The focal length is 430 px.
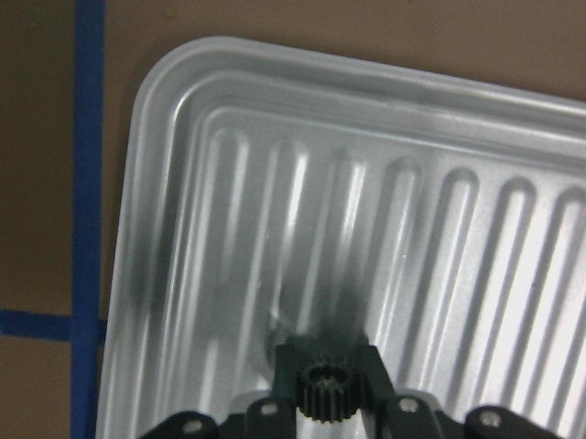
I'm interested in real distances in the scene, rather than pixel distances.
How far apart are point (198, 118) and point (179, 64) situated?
0.060 ft

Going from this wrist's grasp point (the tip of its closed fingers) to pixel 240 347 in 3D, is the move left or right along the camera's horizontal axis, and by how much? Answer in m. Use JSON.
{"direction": "left", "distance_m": 0.033}

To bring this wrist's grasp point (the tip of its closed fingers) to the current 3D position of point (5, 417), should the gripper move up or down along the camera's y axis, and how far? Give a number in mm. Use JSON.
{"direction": "down", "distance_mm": 22}

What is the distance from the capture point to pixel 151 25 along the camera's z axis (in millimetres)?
145

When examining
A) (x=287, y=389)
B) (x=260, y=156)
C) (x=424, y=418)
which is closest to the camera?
(x=424, y=418)

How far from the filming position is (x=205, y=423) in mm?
104

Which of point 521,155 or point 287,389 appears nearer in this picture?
point 287,389

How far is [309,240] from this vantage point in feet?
0.512

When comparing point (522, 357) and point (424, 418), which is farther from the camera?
point (522, 357)

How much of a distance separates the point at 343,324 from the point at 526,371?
7.4 cm

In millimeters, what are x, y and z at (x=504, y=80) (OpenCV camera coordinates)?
(73, -49, 149)

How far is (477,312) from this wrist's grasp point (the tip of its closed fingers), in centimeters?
6.1

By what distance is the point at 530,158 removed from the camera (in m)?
0.151

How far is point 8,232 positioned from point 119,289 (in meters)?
0.046

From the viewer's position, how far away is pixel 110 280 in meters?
0.160

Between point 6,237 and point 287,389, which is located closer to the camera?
point 287,389

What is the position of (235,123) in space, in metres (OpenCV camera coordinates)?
(-0.021, -0.034, 0.149)

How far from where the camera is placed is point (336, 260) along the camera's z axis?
6.19 inches

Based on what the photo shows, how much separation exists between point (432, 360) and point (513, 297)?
1.51 inches

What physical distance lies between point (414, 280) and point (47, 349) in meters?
0.143

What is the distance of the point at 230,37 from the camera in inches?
5.75

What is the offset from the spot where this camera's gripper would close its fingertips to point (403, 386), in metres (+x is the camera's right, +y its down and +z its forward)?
(0.030, 0.007, 0.005)

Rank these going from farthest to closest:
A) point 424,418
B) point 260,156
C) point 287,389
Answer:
1. point 260,156
2. point 287,389
3. point 424,418

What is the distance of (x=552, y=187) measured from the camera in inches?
6.02

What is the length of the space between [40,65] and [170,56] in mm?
48

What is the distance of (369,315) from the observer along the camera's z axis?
0.161 meters

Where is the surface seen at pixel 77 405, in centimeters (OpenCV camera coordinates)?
(-8.6, 7.4, 16.8)
